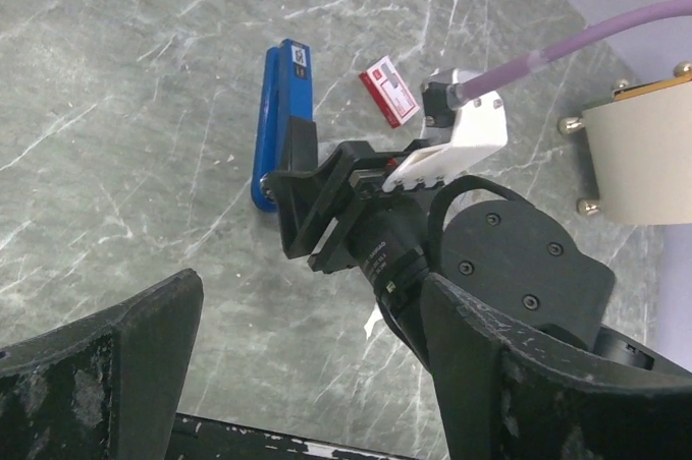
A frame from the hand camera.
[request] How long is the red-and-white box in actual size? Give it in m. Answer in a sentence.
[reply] The true length of the red-and-white box, not its pixel size, is 0.067 metres.
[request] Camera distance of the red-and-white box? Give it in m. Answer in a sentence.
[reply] The distance between the lens and the red-and-white box is 0.463 metres.
